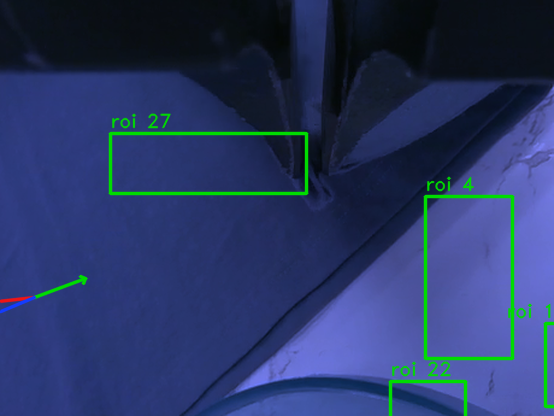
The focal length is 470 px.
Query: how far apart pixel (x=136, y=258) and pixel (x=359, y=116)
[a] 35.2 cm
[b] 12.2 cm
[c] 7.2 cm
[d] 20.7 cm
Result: d
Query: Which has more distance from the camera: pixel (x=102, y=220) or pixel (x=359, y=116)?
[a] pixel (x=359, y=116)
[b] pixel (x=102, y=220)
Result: b
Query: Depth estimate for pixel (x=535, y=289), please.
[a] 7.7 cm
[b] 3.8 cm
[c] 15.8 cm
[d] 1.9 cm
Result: c
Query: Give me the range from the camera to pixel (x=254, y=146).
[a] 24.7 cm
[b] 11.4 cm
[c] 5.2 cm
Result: a
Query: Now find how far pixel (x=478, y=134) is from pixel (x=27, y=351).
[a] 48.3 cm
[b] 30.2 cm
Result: b
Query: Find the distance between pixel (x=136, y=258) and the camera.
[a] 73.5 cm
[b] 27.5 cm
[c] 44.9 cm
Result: b
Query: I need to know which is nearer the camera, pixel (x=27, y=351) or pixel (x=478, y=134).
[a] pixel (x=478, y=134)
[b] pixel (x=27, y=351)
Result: a
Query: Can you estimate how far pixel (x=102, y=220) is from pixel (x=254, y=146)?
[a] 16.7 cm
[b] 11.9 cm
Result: b
